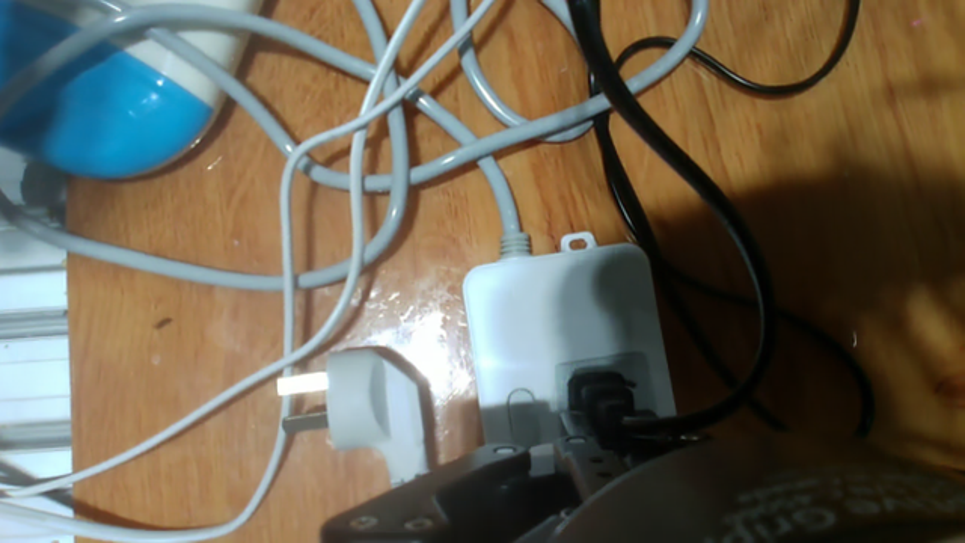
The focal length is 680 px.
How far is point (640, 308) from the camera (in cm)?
24.8
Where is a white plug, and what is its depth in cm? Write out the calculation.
Location: (373, 417)
Edge pixels: (341, 448), (386, 359)
Size in the image = √((386 - 341)² + (448 - 359)²) = 100 px
Physical size ≈ 3.5 cm
Depth = focal length × physical size / size in the image = 680 × 3.5 / 100 = 23.8 cm
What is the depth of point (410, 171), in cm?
26.2
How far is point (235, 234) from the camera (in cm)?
28.0
